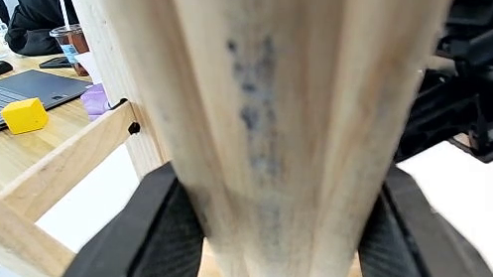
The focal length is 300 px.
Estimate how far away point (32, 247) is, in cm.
14.0
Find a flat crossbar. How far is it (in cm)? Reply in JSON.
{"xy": [64, 157], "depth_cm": 16.9}
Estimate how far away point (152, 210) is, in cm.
6.3
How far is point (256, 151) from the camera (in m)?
0.06
